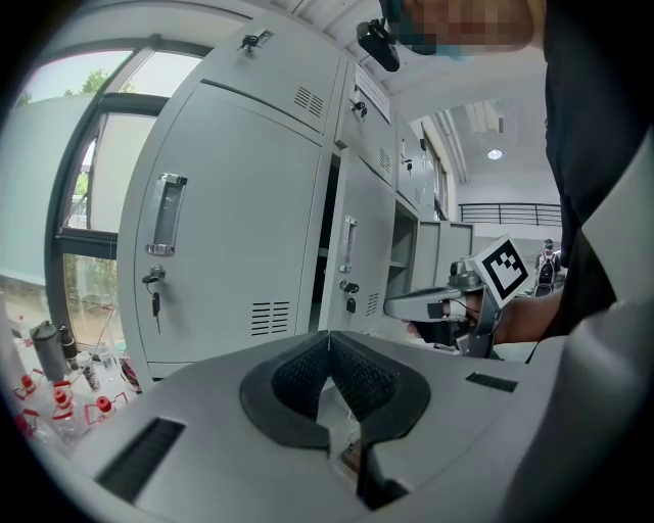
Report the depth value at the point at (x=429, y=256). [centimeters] 64.1
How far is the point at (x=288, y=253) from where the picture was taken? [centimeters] 26.7
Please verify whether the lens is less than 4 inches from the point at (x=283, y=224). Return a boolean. false
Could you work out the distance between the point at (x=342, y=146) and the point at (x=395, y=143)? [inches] 10.6
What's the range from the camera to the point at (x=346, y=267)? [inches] 11.9
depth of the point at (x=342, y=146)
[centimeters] 29.7
